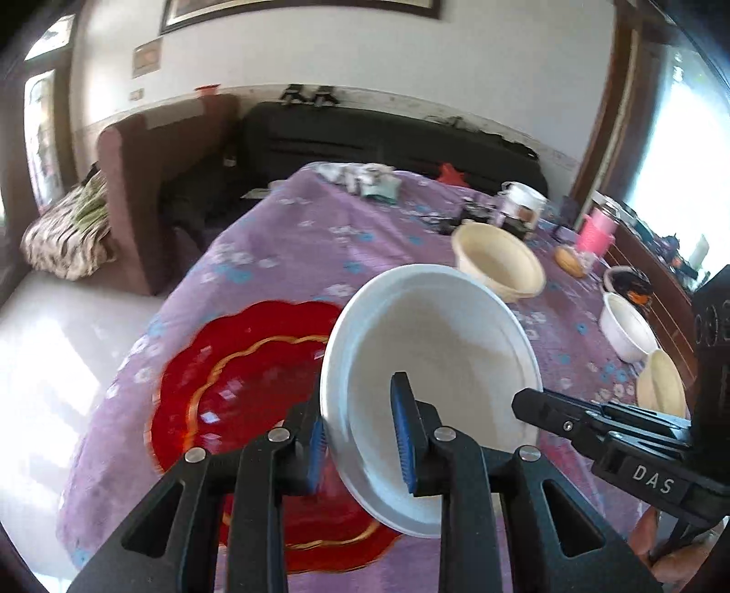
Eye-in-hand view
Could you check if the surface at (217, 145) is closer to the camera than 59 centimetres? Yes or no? no
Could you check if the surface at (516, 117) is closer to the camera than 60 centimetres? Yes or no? no
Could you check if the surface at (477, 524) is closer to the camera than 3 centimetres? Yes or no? no
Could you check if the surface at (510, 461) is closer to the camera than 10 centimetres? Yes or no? yes
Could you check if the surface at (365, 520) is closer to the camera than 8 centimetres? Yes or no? no
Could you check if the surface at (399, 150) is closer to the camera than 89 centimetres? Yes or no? no
